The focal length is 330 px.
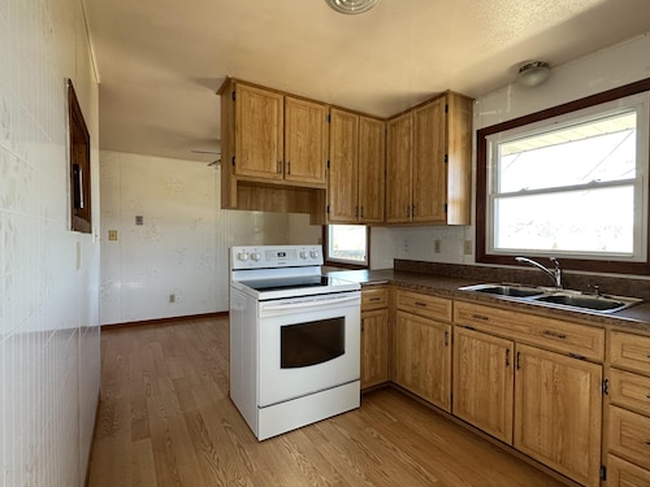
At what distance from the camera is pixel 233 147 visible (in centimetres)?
242

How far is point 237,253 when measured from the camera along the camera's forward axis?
8.22ft

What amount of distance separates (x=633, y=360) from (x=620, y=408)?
23 cm

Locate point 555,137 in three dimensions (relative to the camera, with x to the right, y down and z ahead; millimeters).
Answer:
(1617, -745, 2260)

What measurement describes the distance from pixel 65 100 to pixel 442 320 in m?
2.27

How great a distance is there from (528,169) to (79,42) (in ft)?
9.28

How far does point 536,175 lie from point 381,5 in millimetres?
1605

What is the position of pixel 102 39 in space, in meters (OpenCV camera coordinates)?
(-1.30, -1.19, 2.03)

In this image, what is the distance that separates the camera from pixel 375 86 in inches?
99.8

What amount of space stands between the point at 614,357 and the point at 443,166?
1676 millimetres

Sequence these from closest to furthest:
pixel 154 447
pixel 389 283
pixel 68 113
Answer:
pixel 68 113 < pixel 154 447 < pixel 389 283

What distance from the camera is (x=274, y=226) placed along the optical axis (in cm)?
554

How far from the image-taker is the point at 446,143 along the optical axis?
261 cm

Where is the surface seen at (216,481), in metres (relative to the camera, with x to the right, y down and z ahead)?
(-0.56, 1.23, 1.75)

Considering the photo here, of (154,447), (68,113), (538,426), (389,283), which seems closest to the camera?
(68,113)

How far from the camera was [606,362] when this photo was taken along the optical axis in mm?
1454

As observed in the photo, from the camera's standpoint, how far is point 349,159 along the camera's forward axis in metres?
2.96

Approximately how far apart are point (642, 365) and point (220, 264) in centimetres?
482

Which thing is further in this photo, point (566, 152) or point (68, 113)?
point (566, 152)

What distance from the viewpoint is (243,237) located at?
5.36m

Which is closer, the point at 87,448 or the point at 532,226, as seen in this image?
the point at 87,448

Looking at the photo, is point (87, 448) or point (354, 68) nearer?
point (87, 448)

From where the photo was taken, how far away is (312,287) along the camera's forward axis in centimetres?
229
